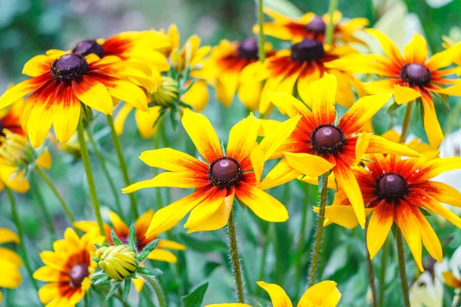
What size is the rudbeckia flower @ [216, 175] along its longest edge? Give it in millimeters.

93 millimeters

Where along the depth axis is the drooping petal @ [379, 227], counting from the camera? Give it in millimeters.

432 millimeters

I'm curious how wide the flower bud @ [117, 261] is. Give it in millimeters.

21 millimeters

